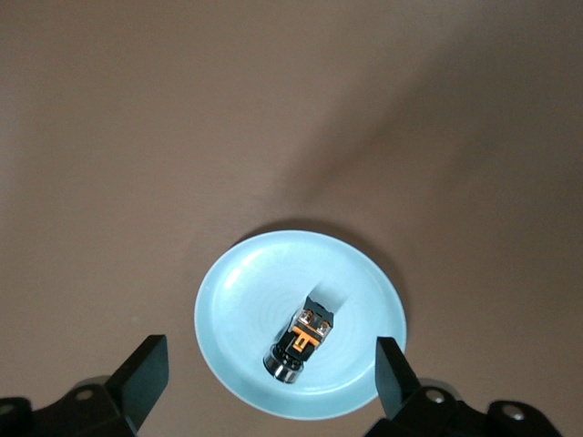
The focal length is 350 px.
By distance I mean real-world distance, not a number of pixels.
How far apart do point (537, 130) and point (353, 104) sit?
0.134 m

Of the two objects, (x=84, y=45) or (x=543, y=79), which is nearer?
(x=543, y=79)

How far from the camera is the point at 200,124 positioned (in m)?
0.284

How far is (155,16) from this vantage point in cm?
26.7

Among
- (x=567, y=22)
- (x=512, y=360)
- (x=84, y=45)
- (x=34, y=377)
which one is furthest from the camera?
(x=34, y=377)

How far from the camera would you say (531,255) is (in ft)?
0.908

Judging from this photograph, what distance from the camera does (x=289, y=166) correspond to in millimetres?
283

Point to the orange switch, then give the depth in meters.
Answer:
[303, 340], 0.281 meters

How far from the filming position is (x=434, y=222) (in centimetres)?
28.0

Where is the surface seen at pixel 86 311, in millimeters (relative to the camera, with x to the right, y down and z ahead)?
(-206, 89, 347)

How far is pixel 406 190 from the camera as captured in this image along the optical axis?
0.906 feet

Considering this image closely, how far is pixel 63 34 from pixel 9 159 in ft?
0.405

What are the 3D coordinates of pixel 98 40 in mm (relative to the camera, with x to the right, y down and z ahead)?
(-155, -144, 278)

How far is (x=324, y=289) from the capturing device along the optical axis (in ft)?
0.981

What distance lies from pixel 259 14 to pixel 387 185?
16.0 cm

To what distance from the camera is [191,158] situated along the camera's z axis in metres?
0.292

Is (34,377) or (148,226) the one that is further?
(34,377)

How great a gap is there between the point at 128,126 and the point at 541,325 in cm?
38.1
